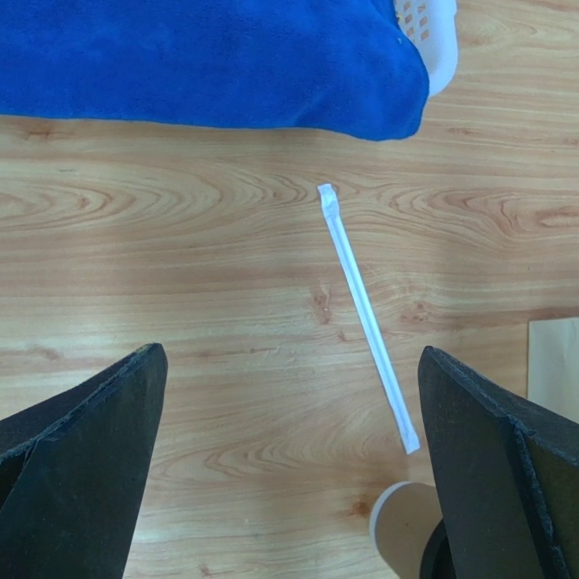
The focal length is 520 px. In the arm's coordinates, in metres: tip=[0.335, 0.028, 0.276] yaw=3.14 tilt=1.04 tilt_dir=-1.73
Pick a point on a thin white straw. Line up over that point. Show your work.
Thin white straw: at (364, 317)
Spot straight below the gripper: (203, 365)
Error right in the picture: about 0.134 m
Error up in the picture: about 0.042 m
Picture right, in the arm's axes = (cos(yaw), sin(yaw)) = (cos(3.14), sin(3.14)) = (-1.000, 0.002)
Picture up, in the arm's axes = (-sin(yaw), cos(yaw)) = (-0.002, -1.000)
Move = error right * picture right + error up * picture up = 0.134 * (-1.000, 0.002) + 0.042 * (-0.002, -1.000) = (-0.134, -0.042) m
Target = tip + move = (0.335, 0.028) + (-0.134, -0.042) = (0.201, -0.014) m
Distance to move = sqrt((-0.134)^2 + (-0.042)^2) = 0.140 m
Already lined up (within 0.02 m)? 0.140 >= 0.02, so no
